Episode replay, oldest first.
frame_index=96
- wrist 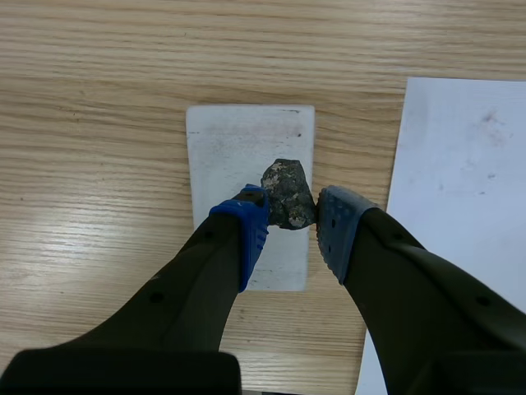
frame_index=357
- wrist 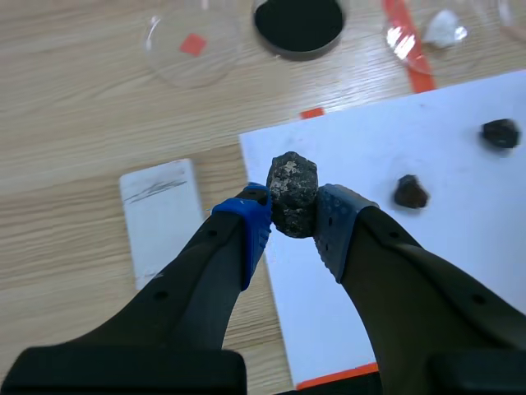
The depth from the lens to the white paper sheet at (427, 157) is 26.8 cm.
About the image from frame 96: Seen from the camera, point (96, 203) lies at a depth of 18.6 cm.
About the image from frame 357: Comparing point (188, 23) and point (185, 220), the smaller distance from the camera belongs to point (185, 220).
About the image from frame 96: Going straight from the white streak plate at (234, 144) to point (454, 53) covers 11.1 cm.
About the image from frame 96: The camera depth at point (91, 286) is 20.5 cm.
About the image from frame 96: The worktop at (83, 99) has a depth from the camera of 16.8 cm.
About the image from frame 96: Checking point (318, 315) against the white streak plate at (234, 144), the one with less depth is the white streak plate at (234, 144).
